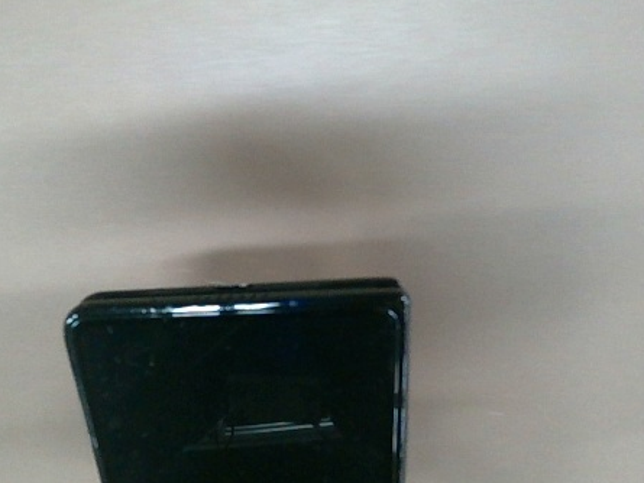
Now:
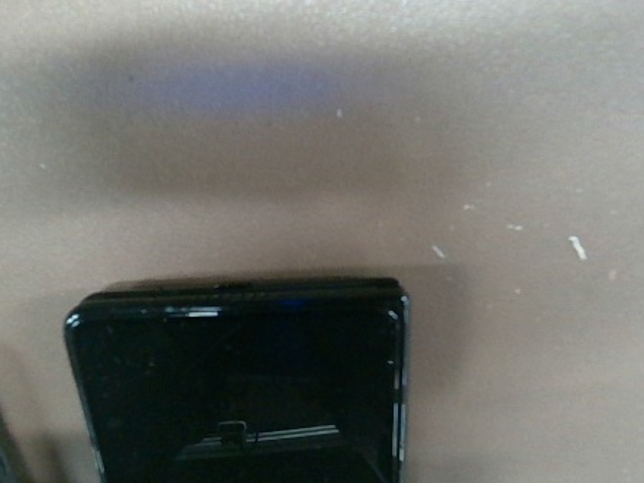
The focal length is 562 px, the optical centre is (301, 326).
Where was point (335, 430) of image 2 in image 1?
moved
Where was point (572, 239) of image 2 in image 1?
hidden
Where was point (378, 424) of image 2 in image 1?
moved
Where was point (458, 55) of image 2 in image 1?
[161, 184]
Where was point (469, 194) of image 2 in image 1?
[184, 265]
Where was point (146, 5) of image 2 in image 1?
out of view
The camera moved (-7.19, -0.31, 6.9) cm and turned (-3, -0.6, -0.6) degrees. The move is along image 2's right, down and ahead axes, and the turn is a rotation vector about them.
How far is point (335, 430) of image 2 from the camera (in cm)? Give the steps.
Match in image 1: it moved, so can't triangulate
Depth ≈ 12.6 cm
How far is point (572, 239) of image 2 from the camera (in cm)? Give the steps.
Match in image 1: hidden, so can't triangulate
Depth ≈ 12.0 cm
